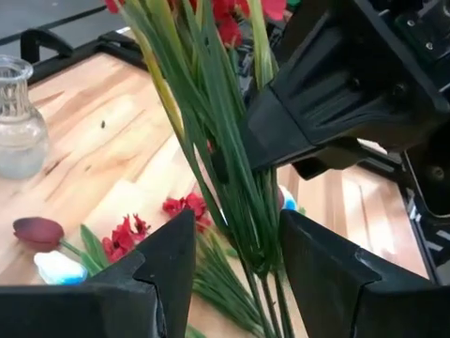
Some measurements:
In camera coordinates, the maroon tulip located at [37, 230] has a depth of 0.302 m.
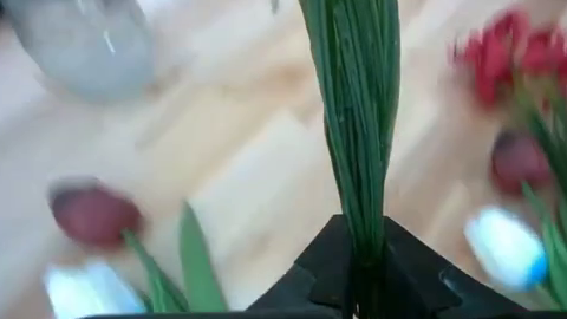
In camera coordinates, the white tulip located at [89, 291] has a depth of 0.172 m.
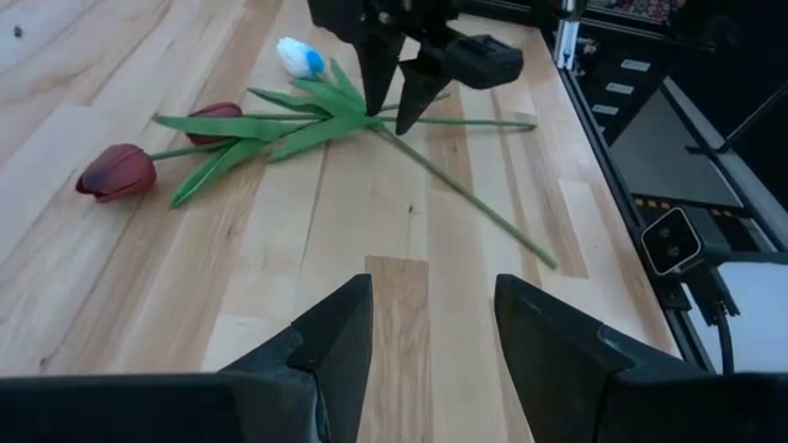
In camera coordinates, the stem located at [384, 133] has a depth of 0.379 m.
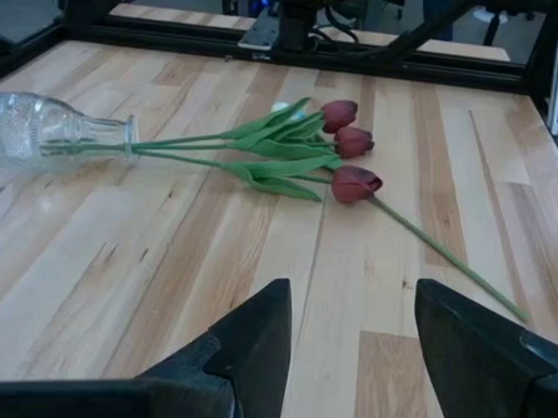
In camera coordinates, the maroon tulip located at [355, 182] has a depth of 0.385 m.
